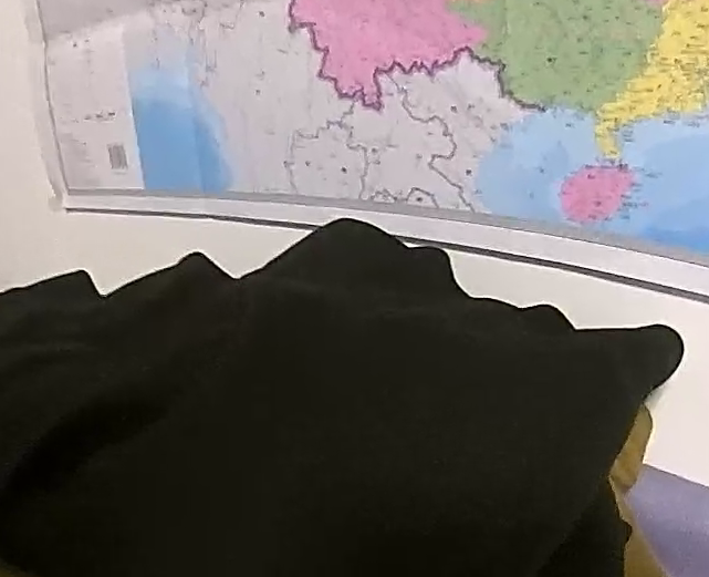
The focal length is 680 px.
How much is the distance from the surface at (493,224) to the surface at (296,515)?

approximately 21.8 cm

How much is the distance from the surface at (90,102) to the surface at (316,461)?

approximately 46.5 cm

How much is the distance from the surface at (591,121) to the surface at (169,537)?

approximately 24.2 cm

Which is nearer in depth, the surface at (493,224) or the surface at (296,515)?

the surface at (296,515)

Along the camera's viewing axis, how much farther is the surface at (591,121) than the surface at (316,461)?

approximately 12.6 cm

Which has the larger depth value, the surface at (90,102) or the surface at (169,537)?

the surface at (90,102)

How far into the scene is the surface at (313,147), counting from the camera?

approximately 39.3 cm

